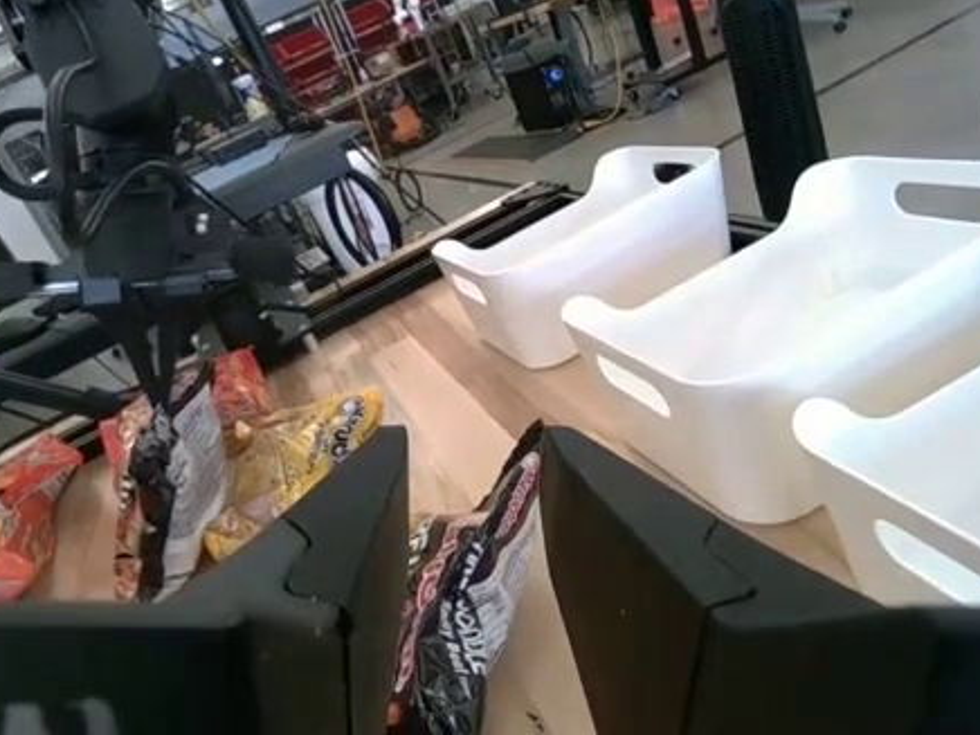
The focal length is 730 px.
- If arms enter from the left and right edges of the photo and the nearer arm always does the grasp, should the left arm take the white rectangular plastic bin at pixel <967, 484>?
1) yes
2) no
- 2
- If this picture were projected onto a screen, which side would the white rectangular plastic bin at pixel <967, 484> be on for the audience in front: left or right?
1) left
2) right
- 2
